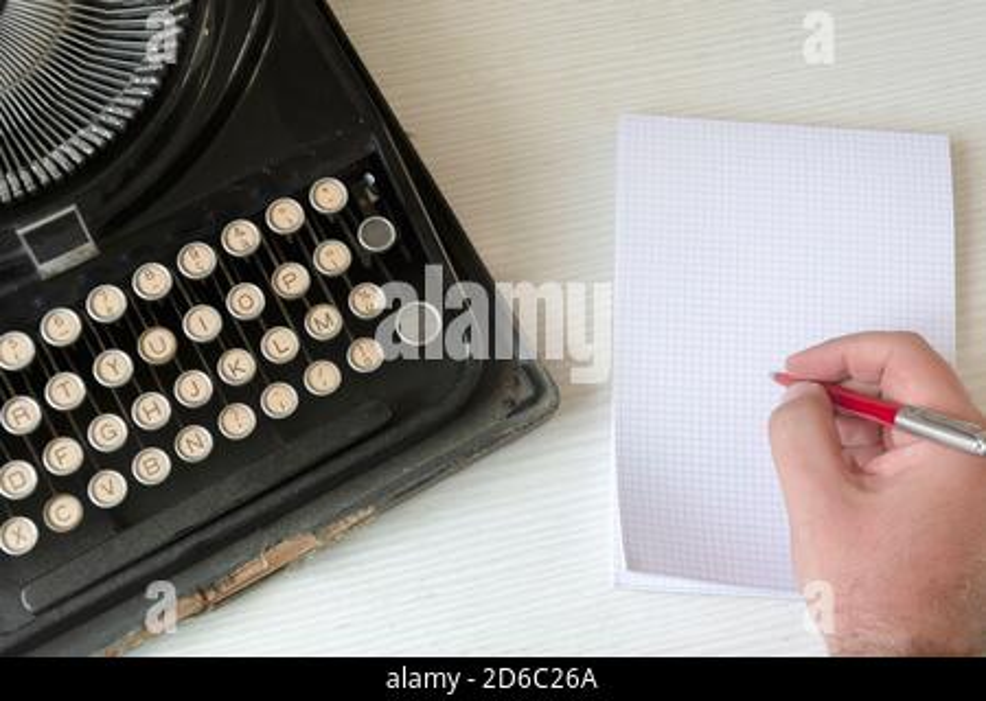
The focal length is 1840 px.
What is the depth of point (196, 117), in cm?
76.2
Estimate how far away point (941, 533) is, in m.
0.724
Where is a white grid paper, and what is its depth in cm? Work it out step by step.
Pixel: (750, 305)
Opposite edges: (640, 585), (829, 130)
Apparent span = sqrt((829 - 640)^2 + (585 - 130)^2) = 493 px
Actual span: about 21.9 cm
Depth = focal length * actual span / apparent span = 1840 * 21.9 / 493 = 81.7 cm
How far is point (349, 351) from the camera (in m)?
0.767
